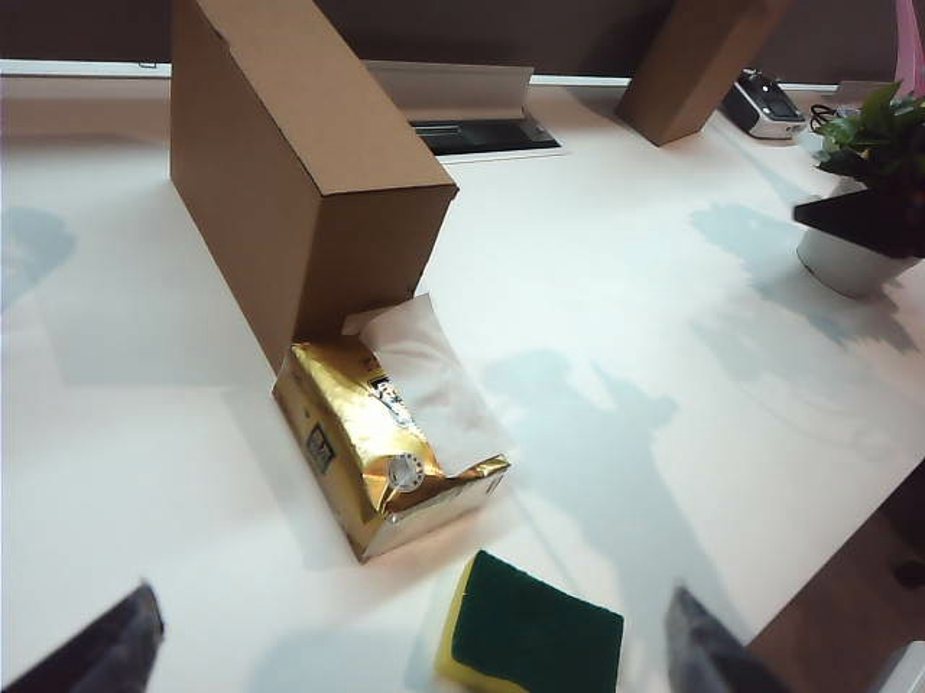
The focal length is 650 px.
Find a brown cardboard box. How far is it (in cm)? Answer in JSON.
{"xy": [315, 198], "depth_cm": 35.3}
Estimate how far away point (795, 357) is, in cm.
75.7
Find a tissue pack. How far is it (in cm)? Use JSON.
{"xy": [383, 482], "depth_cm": 38.2}
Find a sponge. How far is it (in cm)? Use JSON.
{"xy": [518, 635], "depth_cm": 38.0}
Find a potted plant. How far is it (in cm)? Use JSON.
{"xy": [865, 237], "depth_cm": 43.6}
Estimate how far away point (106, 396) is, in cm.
41.4
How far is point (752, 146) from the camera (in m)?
1.175
